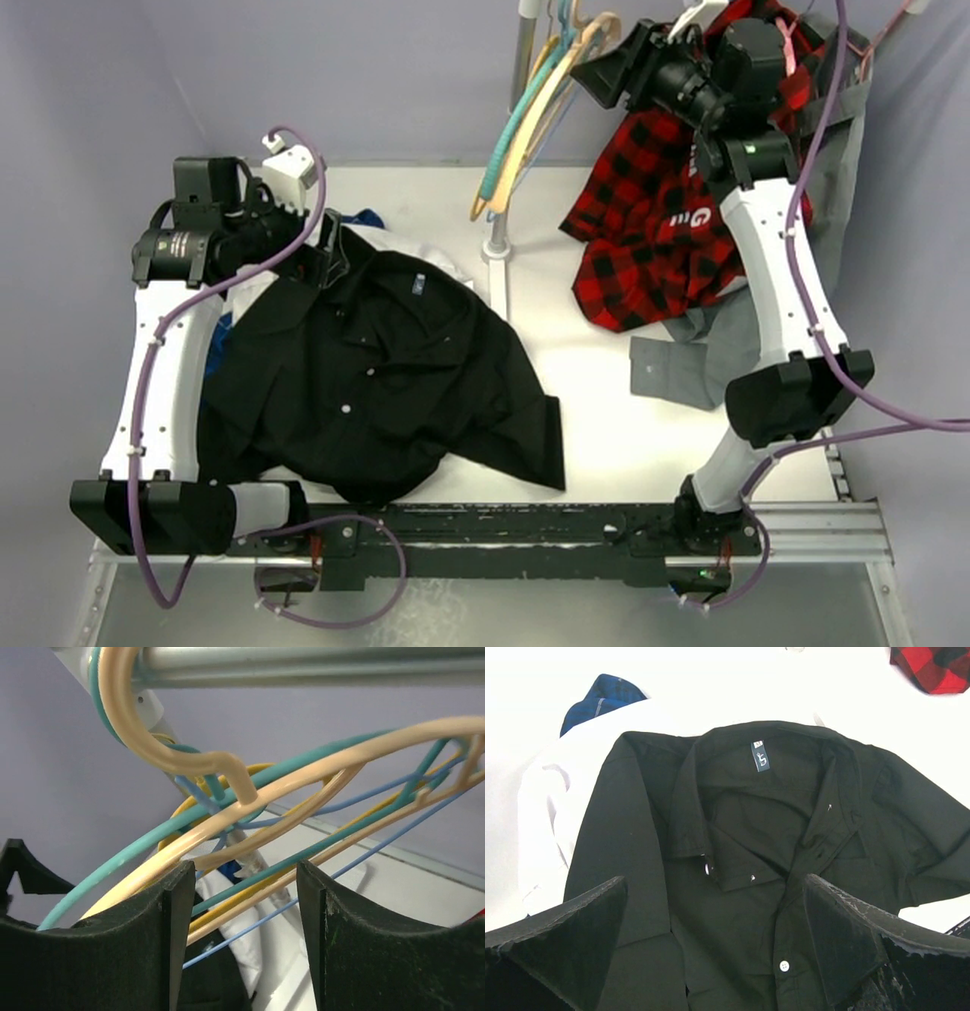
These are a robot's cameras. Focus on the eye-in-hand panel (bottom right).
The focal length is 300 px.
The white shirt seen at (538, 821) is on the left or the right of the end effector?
Left, that's it.
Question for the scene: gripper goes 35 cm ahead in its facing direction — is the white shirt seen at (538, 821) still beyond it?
no
